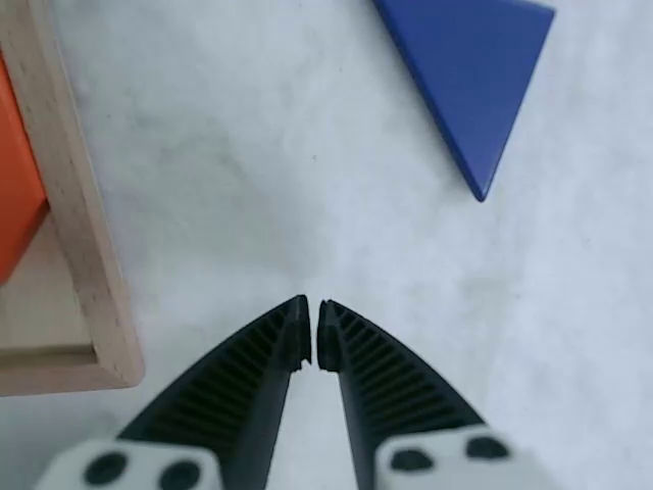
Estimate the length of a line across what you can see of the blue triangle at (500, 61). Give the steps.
Actual size ≈ 3.1 cm
Endpoints: (425, 101), (545, 39)
Size in pixels = √((545 - 425)² + (101 - 39)²) = 135 px
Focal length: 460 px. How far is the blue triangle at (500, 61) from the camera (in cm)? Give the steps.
Distance from the camera = focal length × actual size / size in pixels = 460 × 3.1 / 135 = 10.6 cm
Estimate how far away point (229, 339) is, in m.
0.107
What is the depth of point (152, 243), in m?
0.133
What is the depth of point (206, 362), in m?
0.099
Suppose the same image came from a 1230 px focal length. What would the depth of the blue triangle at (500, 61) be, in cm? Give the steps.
Distance from the camera = focal length × actual size / size in pixels = 1230 × 3.1 / 135 = 28.2 cm
